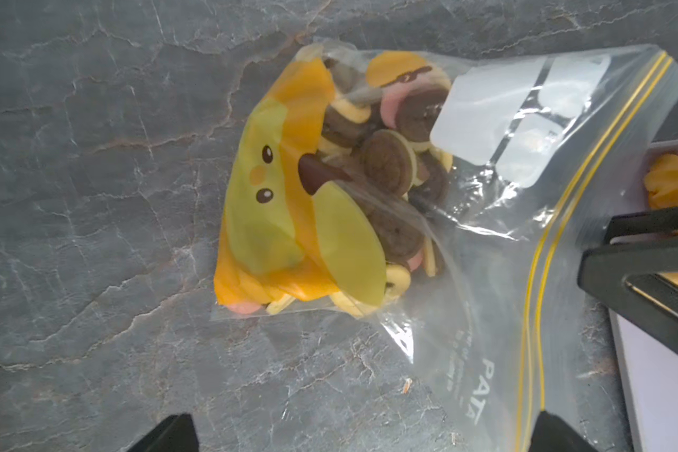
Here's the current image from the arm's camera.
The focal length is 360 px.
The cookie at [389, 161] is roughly 2.7 cm across.
